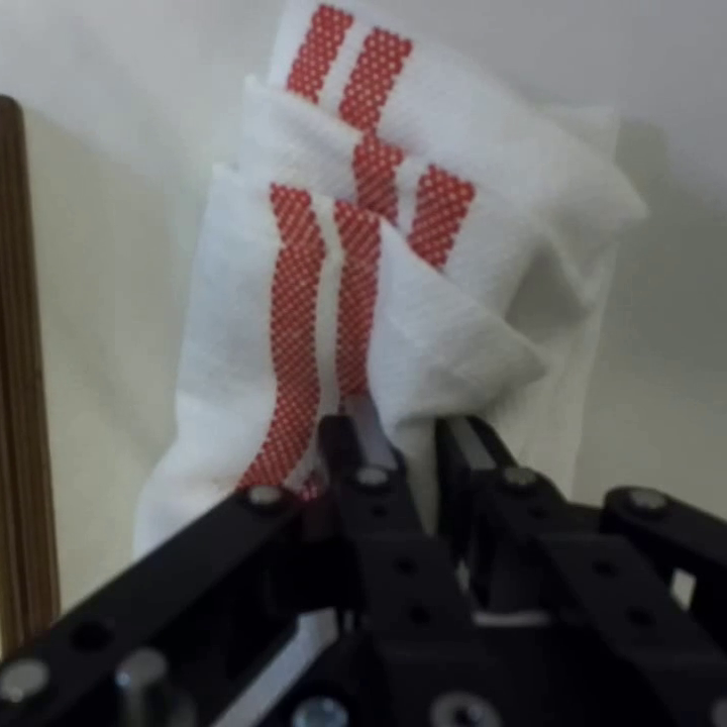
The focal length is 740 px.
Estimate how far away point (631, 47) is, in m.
0.160
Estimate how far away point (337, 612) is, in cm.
12.5
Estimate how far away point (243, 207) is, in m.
0.157
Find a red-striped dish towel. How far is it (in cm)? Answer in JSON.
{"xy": [424, 203], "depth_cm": 14.5}
